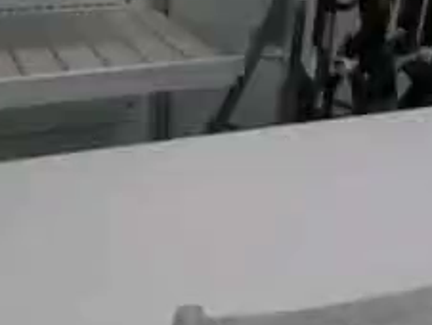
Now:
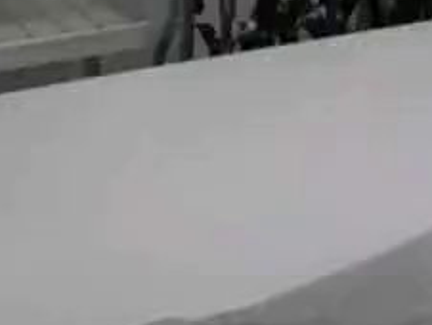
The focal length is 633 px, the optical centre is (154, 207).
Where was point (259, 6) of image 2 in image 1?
[360, 44]
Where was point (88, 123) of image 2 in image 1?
[211, 210]
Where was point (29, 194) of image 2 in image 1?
out of view
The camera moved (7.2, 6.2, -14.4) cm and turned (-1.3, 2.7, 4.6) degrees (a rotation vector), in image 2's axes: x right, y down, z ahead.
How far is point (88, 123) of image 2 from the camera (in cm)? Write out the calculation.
Match in image 1: (211, 210)
Lens distortion: small
Without the rotation = (211, 210) rotated by (1.3, -2.7, -4.6) degrees = (181, 192)
Shift in x = 181 − 88 = 93 px
Pixels from centre = 181 − 154 = 27 px
Depth = (focal length × move right − pixels from centre × move ahead) ÷ shift = (633 × 7.2 − 27 × (-14.4)) ÷ 93 = (4557.6 − (-388.8)) ÷ 93 = 4946.4 ÷ 93 = 53.2 cm
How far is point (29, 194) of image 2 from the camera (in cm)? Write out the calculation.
Match in image 1: out of view, so can't triangulate
Depth by eye ≈ 43.3 cm
